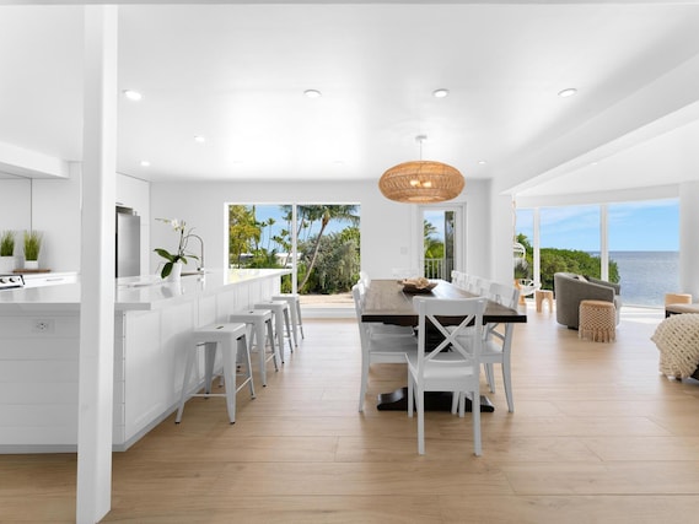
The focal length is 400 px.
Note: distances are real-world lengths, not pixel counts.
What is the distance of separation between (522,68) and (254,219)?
578 centimetres

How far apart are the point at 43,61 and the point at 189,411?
2655 mm

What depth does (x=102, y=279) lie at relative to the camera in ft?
5.76

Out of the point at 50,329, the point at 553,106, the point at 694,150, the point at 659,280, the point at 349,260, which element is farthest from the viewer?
the point at 659,280

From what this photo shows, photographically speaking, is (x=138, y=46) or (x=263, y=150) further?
(x=263, y=150)

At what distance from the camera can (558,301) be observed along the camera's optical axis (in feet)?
20.1

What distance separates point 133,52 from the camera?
8.73ft

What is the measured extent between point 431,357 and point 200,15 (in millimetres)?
2370

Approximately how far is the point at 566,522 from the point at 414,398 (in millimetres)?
1349

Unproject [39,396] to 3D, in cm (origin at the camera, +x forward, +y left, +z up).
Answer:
(234, 177, -77)

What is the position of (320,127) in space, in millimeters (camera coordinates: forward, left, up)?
(4171, 303, 1410)

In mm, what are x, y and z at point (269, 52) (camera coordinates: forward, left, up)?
(2646, 523, 1385)

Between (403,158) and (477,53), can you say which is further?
(403,158)

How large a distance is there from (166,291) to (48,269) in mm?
4259

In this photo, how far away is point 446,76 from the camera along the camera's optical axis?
2.99 metres

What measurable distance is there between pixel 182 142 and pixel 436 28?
350 centimetres

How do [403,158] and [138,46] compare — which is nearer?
[138,46]

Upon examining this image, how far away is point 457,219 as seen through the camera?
724 cm

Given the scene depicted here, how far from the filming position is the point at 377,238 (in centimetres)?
708

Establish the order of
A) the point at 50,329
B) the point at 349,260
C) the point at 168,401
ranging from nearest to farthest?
the point at 50,329
the point at 168,401
the point at 349,260

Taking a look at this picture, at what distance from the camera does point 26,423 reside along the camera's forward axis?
2.35 meters

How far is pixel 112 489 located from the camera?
200cm

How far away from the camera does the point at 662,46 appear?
2508mm
